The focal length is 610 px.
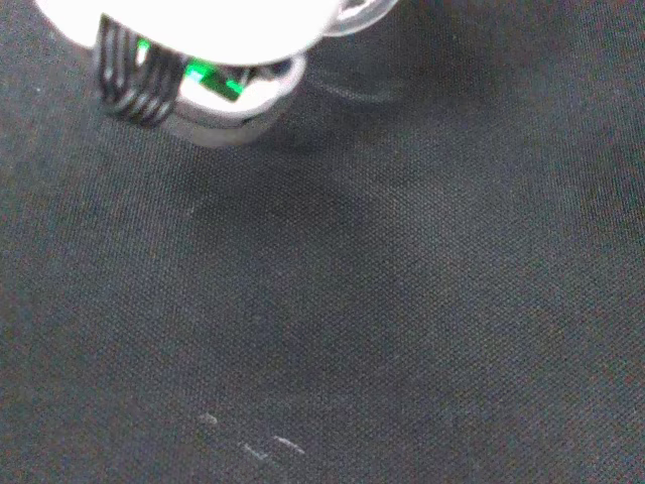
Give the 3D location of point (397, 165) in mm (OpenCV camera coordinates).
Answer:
(16, -17, 134)

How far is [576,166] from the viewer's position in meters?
0.14

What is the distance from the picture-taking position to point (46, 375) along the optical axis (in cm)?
11.4

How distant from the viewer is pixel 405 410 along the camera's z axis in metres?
0.11

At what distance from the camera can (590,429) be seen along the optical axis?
0.375 feet

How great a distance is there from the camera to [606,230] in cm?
13.0

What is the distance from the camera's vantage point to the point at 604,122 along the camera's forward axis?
5.55 inches

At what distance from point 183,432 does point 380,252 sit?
0.05 m

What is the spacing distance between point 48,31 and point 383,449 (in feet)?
0.39

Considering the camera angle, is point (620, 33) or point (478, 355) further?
point (620, 33)

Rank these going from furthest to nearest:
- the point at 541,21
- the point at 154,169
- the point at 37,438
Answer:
the point at 541,21
the point at 154,169
the point at 37,438

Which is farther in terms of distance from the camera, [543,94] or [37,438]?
[543,94]

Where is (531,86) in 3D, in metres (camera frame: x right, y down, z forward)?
(0.048, -0.036, 0.144)

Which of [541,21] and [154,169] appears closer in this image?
[154,169]

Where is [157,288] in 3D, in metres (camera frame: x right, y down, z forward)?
(-0.033, 0.009, 0.121)

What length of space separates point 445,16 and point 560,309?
76 mm

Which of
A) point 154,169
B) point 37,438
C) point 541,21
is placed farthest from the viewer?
point 541,21

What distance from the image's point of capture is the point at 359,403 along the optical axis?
0.11m

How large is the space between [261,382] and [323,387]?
0.038 feet

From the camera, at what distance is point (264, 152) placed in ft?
0.44

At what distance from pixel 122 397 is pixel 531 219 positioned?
89mm

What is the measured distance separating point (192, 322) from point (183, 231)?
20 millimetres

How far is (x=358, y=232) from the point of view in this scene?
12.8 centimetres
